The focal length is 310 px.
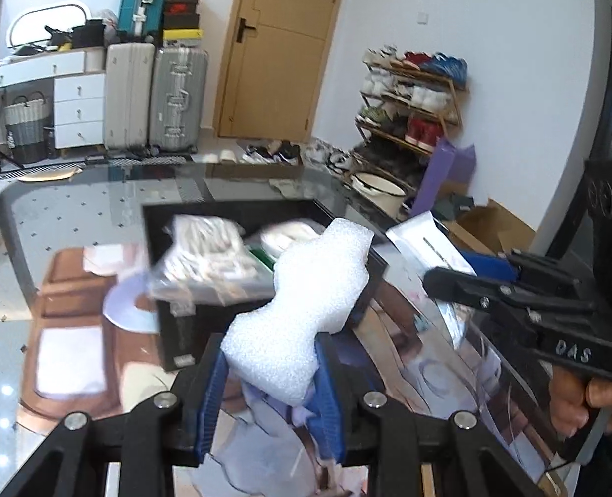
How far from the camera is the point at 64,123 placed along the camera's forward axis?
1358 mm

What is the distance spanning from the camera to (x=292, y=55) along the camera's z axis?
2.271 metres

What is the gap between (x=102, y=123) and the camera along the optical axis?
150.9 cm

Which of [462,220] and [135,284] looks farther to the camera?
[462,220]

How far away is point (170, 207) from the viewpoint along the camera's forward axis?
0.793 feet

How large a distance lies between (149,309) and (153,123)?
6.158 ft

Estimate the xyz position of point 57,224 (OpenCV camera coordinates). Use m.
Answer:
(-0.315, -0.036, 0.297)

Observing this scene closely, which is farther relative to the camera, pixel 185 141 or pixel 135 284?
pixel 185 141

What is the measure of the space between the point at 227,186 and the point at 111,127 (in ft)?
5.376

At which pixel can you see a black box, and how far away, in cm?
[194, 325], 17.3 cm

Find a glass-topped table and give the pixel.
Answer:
(0,241)

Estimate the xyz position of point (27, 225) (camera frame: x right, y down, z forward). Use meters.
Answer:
(-0.364, -0.037, 0.277)

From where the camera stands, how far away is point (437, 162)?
142.8 cm

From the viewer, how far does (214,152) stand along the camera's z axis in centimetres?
200.2

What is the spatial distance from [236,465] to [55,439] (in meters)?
0.134

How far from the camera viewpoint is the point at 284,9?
1.976m

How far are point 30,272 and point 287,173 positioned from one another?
20.55 inches

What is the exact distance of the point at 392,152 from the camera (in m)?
1.838

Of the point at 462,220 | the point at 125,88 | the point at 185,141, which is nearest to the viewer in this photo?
the point at 462,220
